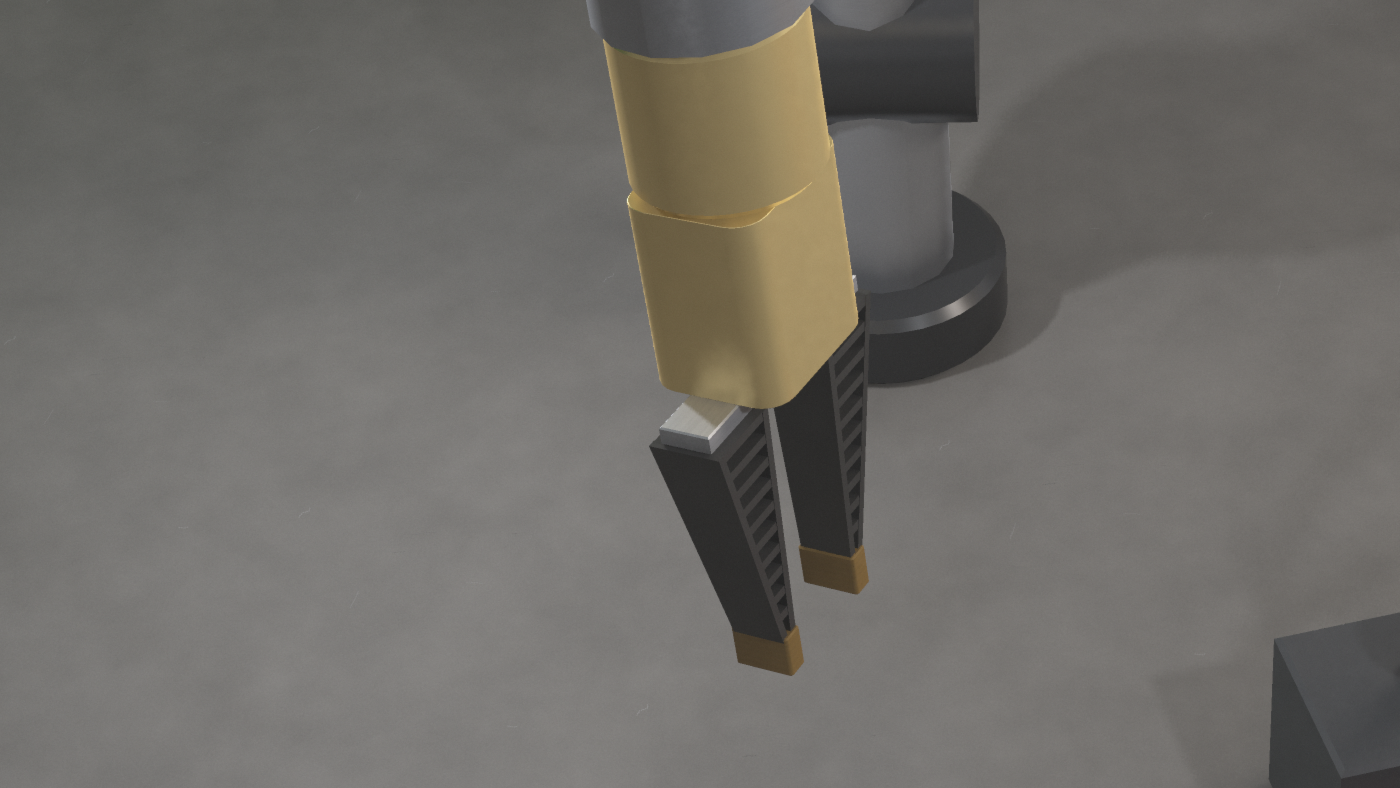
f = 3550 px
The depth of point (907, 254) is 1.49 metres.
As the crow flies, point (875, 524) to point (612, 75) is 0.51 metres.
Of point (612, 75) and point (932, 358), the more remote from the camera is point (932, 358).
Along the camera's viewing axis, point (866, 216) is 1.47 metres out.
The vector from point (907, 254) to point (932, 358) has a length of 0.05 metres.
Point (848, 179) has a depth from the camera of 1.46 metres.
